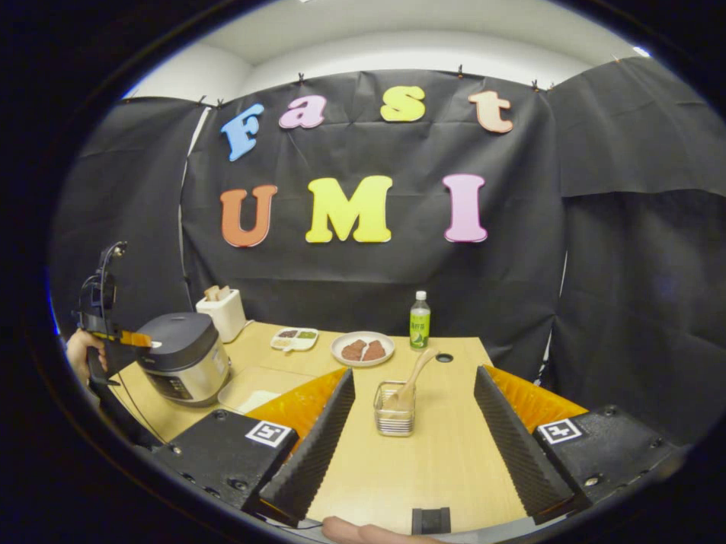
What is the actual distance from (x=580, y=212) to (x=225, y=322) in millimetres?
1444

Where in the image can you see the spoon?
[414, 376]

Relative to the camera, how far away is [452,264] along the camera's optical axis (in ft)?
3.06

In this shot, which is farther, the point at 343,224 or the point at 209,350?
the point at 343,224

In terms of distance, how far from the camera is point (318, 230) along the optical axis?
3.286 feet

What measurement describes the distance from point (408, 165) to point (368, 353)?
0.83 m

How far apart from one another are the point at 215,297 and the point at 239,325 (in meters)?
0.16

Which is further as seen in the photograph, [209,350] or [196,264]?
[196,264]

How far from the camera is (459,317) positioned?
0.96 metres

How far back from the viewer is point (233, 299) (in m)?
0.85

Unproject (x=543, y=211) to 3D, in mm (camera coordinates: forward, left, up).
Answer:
(799, -741, 298)

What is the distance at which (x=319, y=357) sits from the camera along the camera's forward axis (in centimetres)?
71.0

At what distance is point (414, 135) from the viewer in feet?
2.90

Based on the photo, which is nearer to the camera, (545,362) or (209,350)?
(209,350)

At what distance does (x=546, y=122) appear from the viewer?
2.299 ft

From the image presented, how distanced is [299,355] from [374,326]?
40.0 centimetres

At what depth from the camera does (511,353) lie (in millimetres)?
946

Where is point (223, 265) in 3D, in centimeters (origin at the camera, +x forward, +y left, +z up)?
(105.7, 68.3, 4.0)
